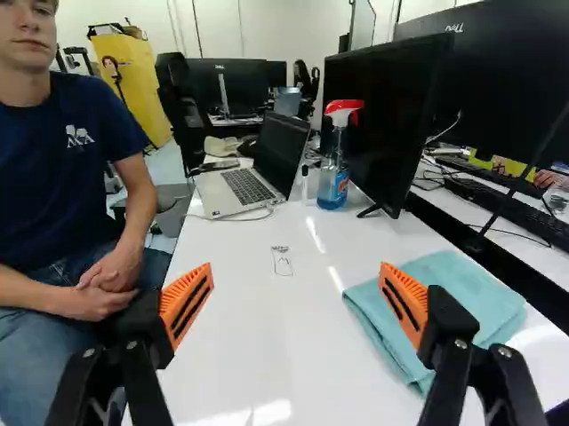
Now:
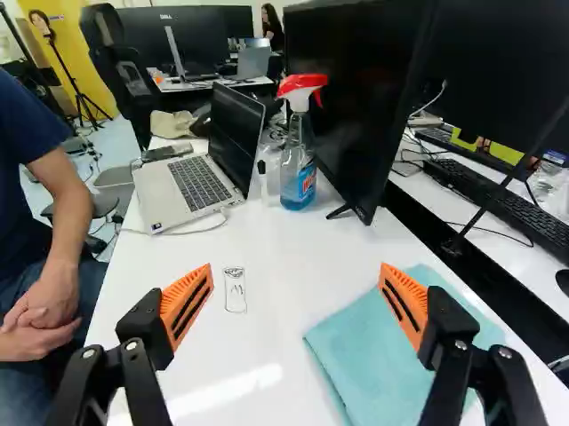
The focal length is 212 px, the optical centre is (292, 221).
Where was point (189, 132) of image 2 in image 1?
[237, 152]
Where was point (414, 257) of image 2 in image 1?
[436, 246]
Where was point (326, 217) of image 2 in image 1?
[357, 216]
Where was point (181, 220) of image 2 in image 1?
[235, 211]
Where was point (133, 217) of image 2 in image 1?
[196, 207]
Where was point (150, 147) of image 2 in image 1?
[205, 162]
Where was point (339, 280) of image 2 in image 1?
[371, 259]
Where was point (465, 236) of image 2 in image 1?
[485, 235]
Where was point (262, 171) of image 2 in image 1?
[305, 174]
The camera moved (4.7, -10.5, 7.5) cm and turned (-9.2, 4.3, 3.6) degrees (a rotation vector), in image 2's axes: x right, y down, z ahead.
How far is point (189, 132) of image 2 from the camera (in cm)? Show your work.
Same point in image 1: (237, 152)
Lens distortion: small
With the camera's turn undone = (237, 152) rotated by (9.2, -4.3, -3.6) degrees = (209, 114)
Parallax in x = 209 - 189 = 20 px
Pixels from centre = 209 - 292 = -83 px
Depth = (focal length * move right - pixels from centre * move ahead) / parallax = (212 * 4.7 - (-83) * 7.5) / 20 = (996.4 - (-622.5)) / 20 = 1618.9 / 20 = 80.9 cm
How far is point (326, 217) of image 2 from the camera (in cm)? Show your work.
Same point in image 1: (357, 216)
Lens distortion: small
With the camera's turn undone = (357, 216) rotated by (9.2, -4.3, -3.6) degrees = (339, 178)
Parallax in y = 178 - 217 = -39 px
Pixels from centre = 178 - 221 = -43 px
Depth = (focal length * move down - pixels from centre * move ahead) / parallax = (212 * (-10.5) - (-43) * 7.5) / (-39) = (-2226 - (-322.5)) / (-39) = -1903.5 / (-39) = 48.8 cm
